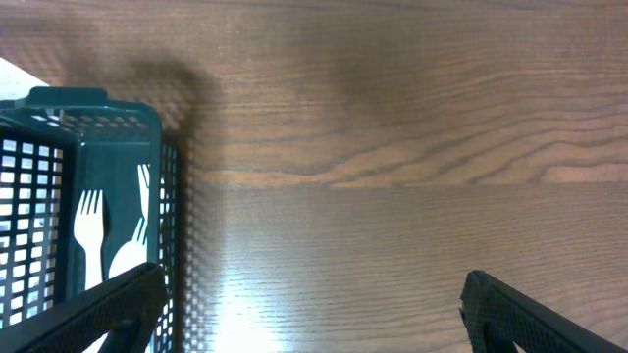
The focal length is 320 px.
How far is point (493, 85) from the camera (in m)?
0.34
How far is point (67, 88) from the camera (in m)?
0.23
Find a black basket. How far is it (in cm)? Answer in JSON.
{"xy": [79, 137], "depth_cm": 29.8}
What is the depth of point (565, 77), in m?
0.35
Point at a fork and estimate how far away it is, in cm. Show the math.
Location: (88, 219)
Edges: (76, 240), (102, 240)
Span in the image = 102 - 76 = 26 px
True span ~ 2.4 cm
Depth = focal length * true span / span in the image = 320 * 2.4 / 26 = 29.5 cm
